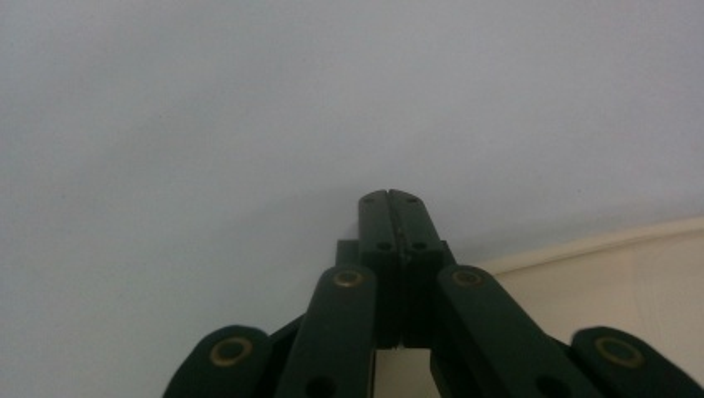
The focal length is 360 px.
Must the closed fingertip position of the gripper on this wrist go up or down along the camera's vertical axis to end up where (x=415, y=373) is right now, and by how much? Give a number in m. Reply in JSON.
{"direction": "down", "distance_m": 0.035}

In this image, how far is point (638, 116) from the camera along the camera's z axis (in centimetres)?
13.3

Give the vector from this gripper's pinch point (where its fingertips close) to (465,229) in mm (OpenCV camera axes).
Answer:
(27, 2, 4)

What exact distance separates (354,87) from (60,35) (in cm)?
9.7

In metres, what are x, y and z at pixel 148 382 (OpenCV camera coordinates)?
(-0.056, 0.050, 0.098)

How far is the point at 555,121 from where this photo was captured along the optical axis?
12.9cm

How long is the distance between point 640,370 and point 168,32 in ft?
0.489

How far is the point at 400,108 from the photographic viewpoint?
12.4 cm

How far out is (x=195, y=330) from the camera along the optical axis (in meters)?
0.102

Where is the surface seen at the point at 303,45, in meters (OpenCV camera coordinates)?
(-0.017, -0.054, 0.125)

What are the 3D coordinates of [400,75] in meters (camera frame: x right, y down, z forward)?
(0.017, -0.044, 0.126)

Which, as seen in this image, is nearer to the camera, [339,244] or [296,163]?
[339,244]

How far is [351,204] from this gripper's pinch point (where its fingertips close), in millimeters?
12

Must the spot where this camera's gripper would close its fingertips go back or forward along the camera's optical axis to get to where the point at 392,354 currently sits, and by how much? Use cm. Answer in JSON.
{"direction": "back", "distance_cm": 2.5}

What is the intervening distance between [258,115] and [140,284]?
2.44 inches

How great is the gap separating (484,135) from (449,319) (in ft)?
0.263

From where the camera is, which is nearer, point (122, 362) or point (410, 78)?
point (122, 362)

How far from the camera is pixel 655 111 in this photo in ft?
0.441

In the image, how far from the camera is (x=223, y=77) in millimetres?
119

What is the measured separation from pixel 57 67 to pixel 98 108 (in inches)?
0.77

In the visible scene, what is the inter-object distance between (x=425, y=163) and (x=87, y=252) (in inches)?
4.19

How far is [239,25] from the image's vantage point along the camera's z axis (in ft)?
0.406

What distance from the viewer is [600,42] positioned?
0.454 feet

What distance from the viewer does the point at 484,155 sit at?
123 mm
